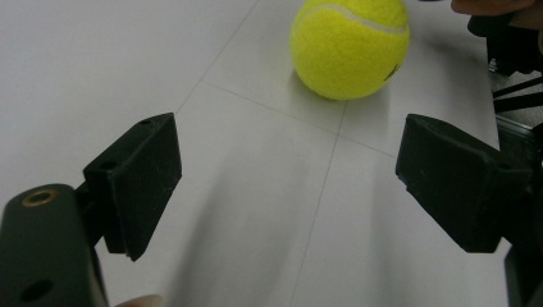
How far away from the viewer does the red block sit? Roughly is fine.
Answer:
I can't find the red block in this picture.
Is the spot at (x=286, y=115) more remote from the camera than the spot at (x=368, y=69)? (Y/N)
Answer:
Y.
Point to a ball, then give the depth in centimetres.
Answer:
(x=350, y=45), 13 cm
